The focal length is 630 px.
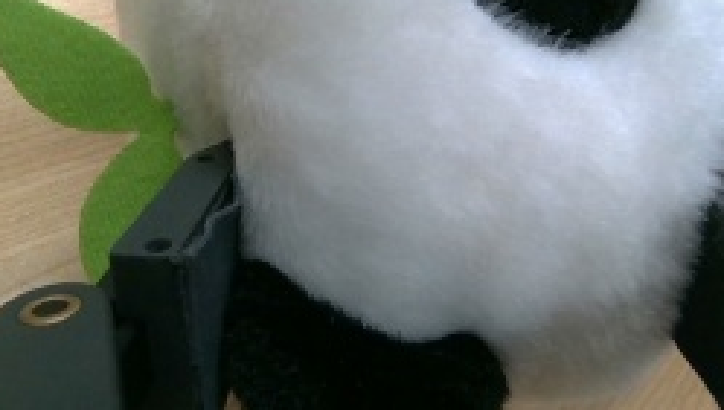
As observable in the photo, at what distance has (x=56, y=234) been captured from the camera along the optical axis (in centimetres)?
13.4

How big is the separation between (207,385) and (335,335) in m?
0.024

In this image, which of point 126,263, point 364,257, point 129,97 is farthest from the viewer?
point 129,97

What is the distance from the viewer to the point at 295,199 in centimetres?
8.3

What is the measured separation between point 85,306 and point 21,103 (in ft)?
0.318

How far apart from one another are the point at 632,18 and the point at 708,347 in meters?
0.045

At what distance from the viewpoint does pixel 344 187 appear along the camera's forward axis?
0.089 meters

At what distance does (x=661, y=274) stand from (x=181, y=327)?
0.198 ft

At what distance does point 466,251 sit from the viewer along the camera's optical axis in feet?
0.290

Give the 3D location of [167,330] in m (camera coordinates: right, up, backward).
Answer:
(-0.022, -0.014, -0.074)

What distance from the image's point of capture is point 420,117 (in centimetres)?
8.3

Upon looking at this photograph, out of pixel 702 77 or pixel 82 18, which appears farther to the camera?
pixel 82 18

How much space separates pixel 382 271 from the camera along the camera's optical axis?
0.303 ft

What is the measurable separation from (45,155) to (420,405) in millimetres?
101

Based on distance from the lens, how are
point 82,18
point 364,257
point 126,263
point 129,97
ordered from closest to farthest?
point 126,263 → point 364,257 → point 129,97 → point 82,18

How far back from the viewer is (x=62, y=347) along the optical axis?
0.064 m

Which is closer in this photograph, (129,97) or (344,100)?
(344,100)

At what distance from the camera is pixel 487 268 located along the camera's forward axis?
0.293ft

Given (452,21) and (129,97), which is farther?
(129,97)

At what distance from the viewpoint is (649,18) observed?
0.083 metres

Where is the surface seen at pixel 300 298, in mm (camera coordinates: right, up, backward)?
(-8, -12, -86)

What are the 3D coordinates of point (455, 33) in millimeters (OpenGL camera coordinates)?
(12, 22, -81)

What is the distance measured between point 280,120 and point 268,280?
0.074 feet
